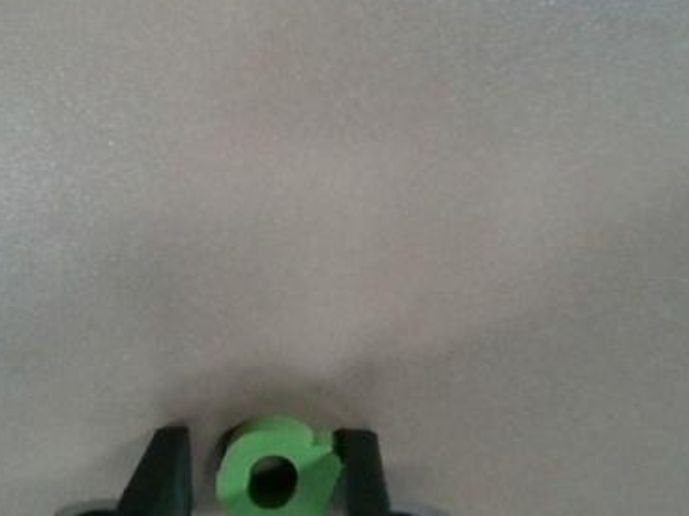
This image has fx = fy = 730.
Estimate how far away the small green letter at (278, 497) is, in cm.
15.0
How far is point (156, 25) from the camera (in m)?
0.143
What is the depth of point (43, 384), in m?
0.154
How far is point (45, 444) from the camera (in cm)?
15.6
